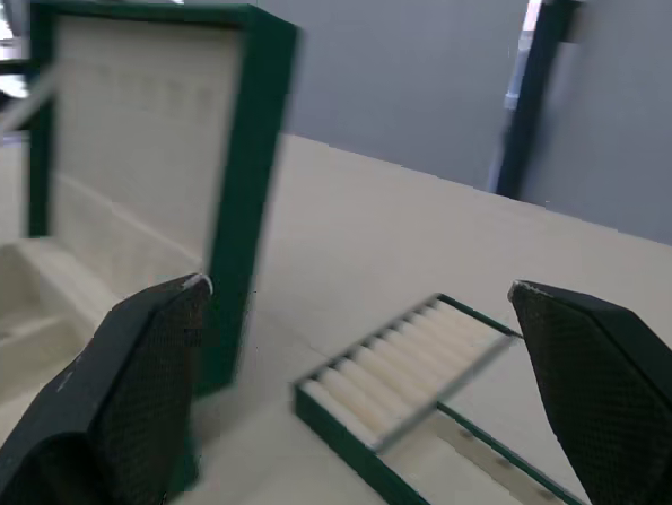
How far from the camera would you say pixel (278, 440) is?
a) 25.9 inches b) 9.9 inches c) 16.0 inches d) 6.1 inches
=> b
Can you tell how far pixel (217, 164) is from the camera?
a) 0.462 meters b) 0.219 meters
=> b
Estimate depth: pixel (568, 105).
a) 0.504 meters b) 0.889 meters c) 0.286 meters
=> b
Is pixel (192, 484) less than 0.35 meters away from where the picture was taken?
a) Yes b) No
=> a
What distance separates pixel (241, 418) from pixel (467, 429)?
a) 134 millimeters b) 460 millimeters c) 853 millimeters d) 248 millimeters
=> a
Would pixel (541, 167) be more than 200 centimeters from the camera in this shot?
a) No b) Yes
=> a
